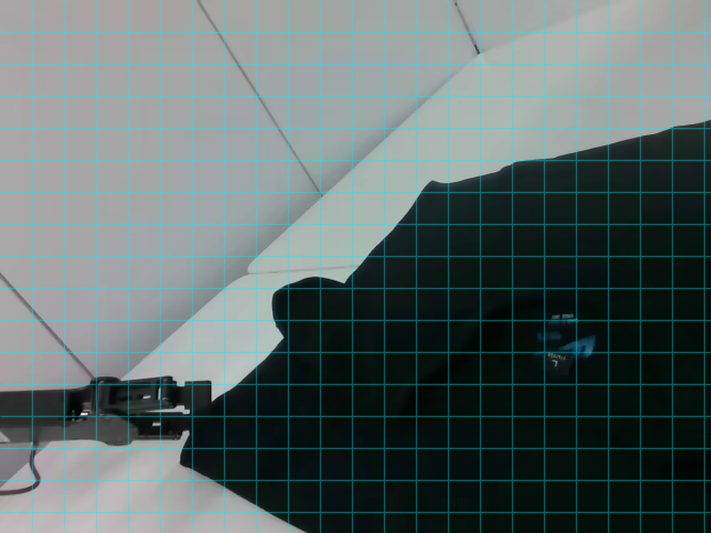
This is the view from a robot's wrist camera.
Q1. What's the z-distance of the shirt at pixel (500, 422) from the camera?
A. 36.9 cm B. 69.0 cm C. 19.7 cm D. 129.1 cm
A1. A. 36.9 cm

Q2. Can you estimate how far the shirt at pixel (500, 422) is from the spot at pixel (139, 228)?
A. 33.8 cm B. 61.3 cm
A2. B. 61.3 cm

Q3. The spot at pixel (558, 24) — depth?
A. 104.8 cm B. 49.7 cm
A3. A. 104.8 cm

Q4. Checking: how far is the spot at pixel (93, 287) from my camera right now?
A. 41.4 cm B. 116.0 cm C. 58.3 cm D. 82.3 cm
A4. D. 82.3 cm

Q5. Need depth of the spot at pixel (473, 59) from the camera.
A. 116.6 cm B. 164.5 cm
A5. A. 116.6 cm

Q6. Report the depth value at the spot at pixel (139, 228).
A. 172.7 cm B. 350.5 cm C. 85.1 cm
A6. C. 85.1 cm

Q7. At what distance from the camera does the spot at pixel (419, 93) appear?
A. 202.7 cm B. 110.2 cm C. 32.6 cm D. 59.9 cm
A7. B. 110.2 cm

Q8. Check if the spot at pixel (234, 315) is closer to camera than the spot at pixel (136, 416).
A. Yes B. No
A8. B. No

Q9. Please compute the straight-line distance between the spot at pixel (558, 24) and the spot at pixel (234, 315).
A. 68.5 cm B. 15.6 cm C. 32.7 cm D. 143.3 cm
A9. A. 68.5 cm

